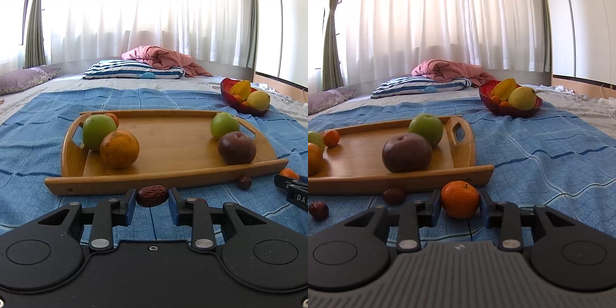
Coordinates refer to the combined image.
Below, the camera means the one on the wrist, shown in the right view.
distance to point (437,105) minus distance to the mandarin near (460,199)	50.0cm
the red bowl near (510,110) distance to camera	49.6cm
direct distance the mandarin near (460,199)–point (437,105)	54.9cm
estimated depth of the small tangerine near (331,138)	30.8cm
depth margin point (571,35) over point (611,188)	83.9cm
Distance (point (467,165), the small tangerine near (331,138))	30.9cm
